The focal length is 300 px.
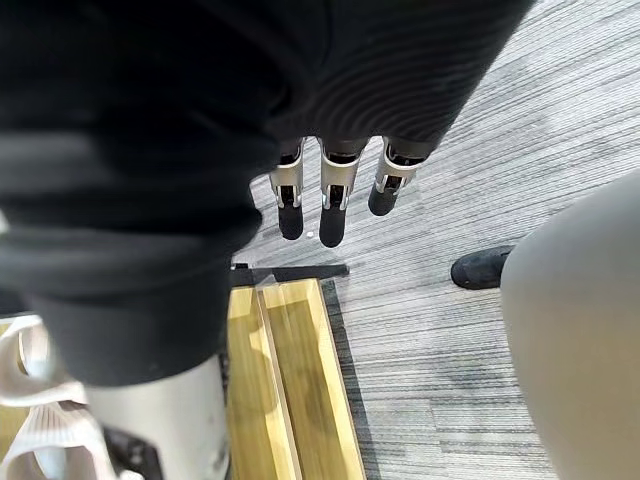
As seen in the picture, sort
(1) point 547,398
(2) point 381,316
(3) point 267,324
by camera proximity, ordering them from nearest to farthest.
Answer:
1. (1) point 547,398
2. (3) point 267,324
3. (2) point 381,316

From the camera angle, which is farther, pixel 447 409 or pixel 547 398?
pixel 447 409

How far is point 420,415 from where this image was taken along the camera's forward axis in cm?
58.7

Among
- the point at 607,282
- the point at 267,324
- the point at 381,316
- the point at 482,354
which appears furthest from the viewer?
the point at 381,316

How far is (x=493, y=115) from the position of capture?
514 mm

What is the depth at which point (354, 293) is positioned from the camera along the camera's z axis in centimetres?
65.7

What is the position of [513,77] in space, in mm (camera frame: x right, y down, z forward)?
(337, -294, 499)

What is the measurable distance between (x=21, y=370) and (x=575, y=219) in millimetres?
494

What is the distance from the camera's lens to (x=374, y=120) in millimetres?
72

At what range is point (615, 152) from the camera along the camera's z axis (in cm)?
43.4

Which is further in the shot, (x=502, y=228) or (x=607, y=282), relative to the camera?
(x=502, y=228)

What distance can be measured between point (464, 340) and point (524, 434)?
172mm

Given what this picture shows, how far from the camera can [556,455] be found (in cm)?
12.2

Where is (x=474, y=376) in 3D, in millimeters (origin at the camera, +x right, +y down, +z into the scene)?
(290, 221, 536)

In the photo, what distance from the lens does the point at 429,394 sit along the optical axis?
0.578 m

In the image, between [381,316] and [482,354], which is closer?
[482,354]

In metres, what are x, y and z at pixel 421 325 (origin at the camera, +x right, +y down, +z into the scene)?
(0.212, 0.141, 0.583)

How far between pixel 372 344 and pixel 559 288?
0.542 metres

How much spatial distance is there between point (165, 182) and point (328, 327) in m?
0.574

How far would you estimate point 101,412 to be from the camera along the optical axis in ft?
0.173

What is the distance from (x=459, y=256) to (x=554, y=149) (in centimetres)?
21.9

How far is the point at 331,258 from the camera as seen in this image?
685 millimetres

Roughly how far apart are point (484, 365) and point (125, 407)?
606 mm
